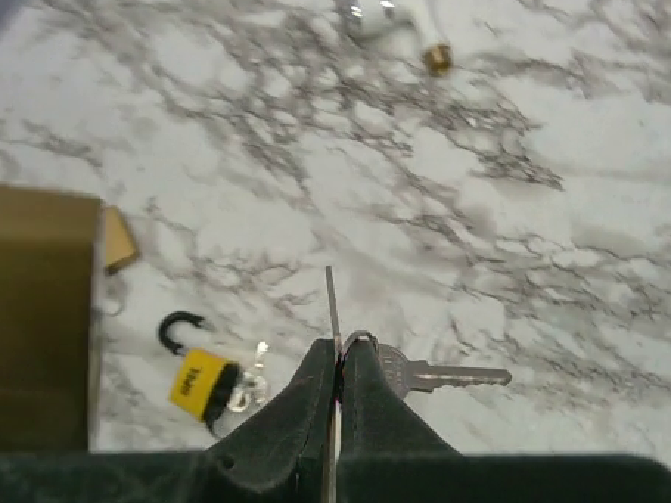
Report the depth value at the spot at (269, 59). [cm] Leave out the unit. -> 52.6
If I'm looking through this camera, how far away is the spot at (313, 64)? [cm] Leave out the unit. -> 51.6
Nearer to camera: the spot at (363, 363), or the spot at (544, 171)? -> spot at (363, 363)
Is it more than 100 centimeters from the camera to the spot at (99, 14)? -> Nope.
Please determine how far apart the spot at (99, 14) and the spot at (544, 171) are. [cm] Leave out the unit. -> 44.6
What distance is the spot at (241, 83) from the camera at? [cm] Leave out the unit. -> 52.5
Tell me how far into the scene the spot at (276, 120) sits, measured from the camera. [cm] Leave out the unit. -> 50.7
